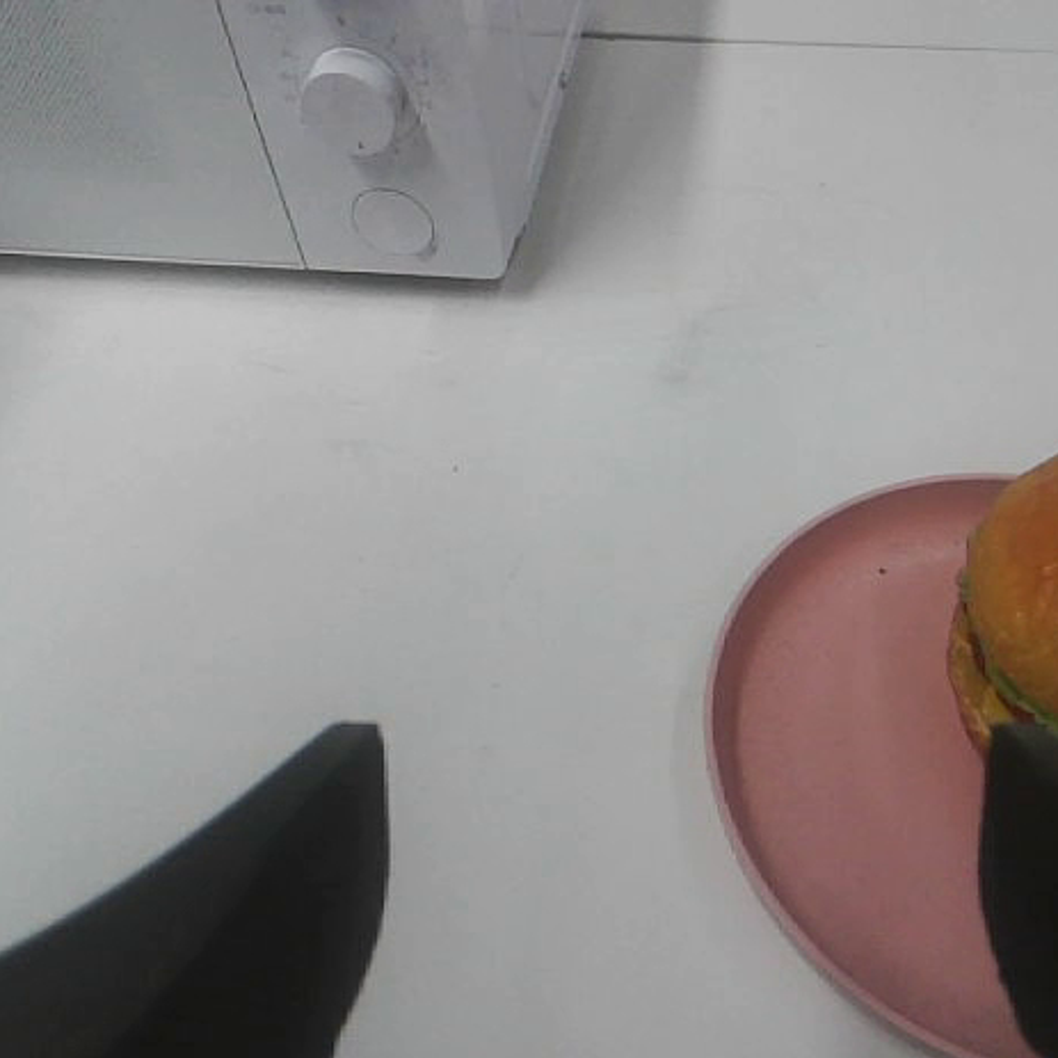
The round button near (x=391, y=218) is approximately three centimetres in width.
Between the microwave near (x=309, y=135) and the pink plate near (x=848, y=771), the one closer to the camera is the pink plate.
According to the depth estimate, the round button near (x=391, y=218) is fifty centimetres from the camera.
